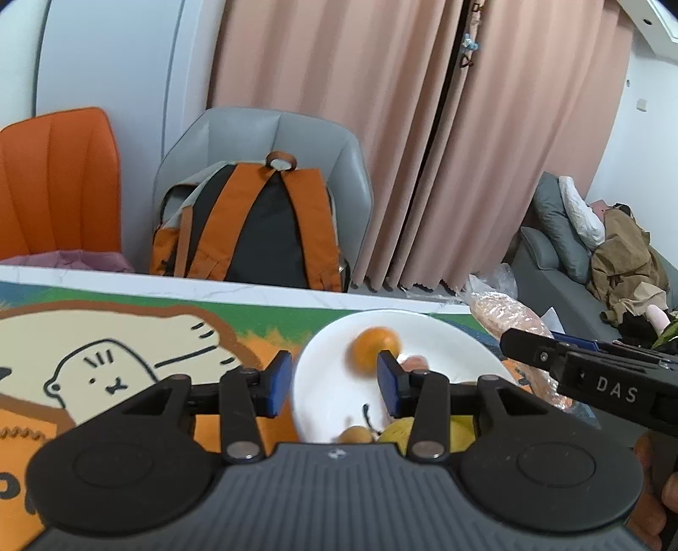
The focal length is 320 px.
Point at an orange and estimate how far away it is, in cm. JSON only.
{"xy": [375, 339], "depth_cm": 26.3}
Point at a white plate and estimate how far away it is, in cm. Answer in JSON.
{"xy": [328, 396], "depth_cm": 22.6}
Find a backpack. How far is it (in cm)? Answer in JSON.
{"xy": [250, 222], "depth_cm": 53.7}
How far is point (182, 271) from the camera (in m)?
0.487
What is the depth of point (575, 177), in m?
1.645
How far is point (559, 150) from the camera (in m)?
1.491
